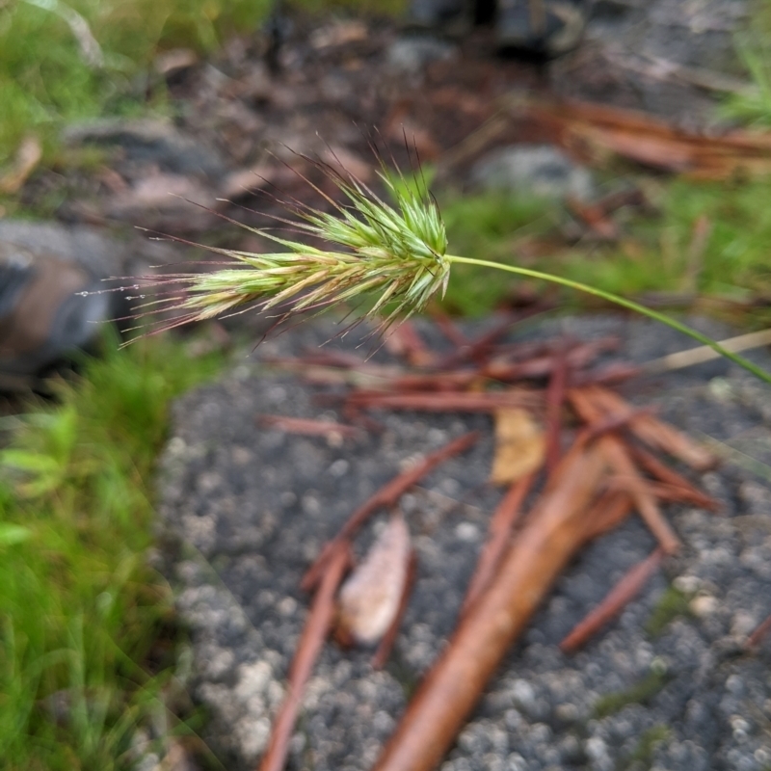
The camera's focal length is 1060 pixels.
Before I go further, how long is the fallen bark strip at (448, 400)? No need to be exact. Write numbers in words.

Twelve centimetres.

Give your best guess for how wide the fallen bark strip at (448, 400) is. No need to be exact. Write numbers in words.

One centimetre.

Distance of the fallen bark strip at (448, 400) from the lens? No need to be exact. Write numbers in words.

Sixty-four centimetres.

